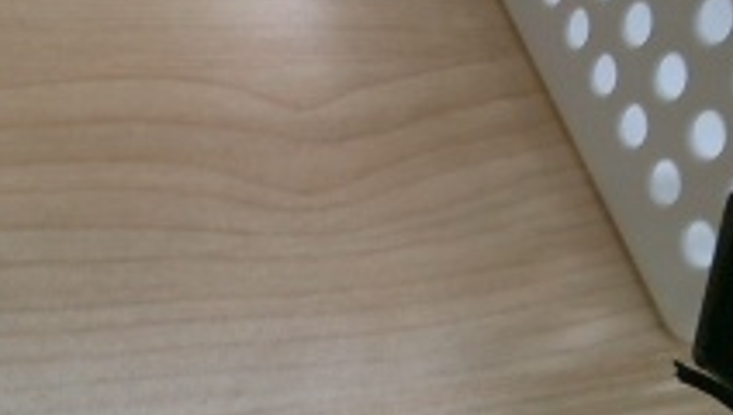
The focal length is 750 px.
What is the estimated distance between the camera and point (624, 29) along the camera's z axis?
0.559ft

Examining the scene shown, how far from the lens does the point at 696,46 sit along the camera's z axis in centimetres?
15.1

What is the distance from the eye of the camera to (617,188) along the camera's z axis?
7.03 inches

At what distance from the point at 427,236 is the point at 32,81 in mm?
99

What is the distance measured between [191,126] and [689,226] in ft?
0.352

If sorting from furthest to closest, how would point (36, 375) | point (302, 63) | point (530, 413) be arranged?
point (302, 63), point (530, 413), point (36, 375)

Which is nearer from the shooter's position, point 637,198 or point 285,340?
point 285,340

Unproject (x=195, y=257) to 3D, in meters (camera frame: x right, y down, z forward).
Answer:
(-0.036, 0.011, 0.154)

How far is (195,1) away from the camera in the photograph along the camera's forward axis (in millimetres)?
197

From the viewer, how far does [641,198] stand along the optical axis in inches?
6.75

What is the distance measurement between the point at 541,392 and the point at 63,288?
0.320 feet

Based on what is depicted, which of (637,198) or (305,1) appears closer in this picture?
(637,198)

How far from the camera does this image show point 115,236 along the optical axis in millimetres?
152

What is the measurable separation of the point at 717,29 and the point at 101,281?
12.5cm

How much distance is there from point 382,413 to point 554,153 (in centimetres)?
8.3

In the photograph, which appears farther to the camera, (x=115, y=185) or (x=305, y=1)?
(x=305, y=1)

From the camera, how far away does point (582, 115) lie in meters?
0.189

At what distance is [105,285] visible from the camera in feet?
0.478

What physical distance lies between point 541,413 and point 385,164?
0.210 feet

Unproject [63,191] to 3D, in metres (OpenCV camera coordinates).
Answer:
(-0.066, -0.003, 0.155)

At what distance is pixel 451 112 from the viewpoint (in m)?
0.194

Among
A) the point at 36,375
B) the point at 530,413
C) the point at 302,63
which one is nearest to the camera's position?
the point at 36,375

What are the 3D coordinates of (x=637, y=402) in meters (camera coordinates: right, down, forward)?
(0.053, 0.039, 0.161)
